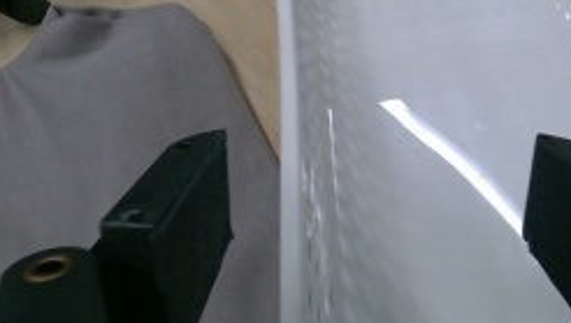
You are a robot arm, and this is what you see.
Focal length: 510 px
Looking at this photo, what's the depth of the folded grey cloth located at (35, 175)? Reply in plain English.
=> Roughly 21.5 cm from the viewpoint.
What depth would a depth sensor at the camera report for the white basket located at (302, 233)? Reply in plain English.
=> 14.6 cm or so.
Pixel (467, 233) vs pixel (140, 19): is the first one farther from the camera? Yes or no?
=> No.
What's the distance from my viewpoint to pixel (84, 40)? Reply in plain English.
=> Roughly 25.3 cm from the viewpoint.
